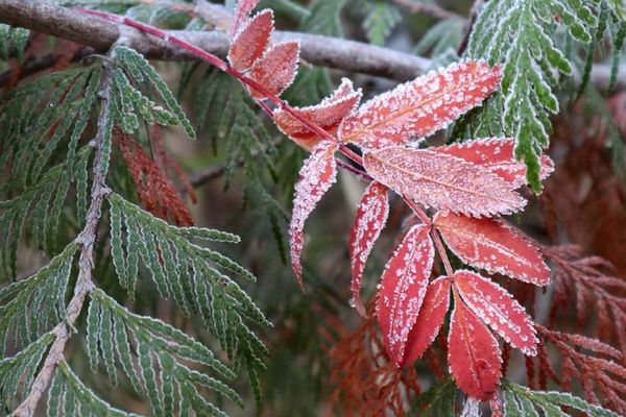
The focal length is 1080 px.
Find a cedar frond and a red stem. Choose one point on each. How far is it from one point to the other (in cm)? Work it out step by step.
Cedar frond: pixel (188, 276), depth: about 30.9 cm
Red stem: pixel (267, 107), depth: about 32.0 cm
Difference across the image: about 5.4 cm
Depth difference = 32.0 - 30.9 = 1.1 cm
Total distance = sqrt(difference across the image^2 + depth difference^2) = sqrt(5.4^2 + 1.1^2) = 5.5 cm
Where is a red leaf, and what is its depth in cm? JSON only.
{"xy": [442, 181], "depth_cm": 29.3}
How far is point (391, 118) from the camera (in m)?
0.301
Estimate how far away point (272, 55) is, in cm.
31.4
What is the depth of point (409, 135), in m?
0.300
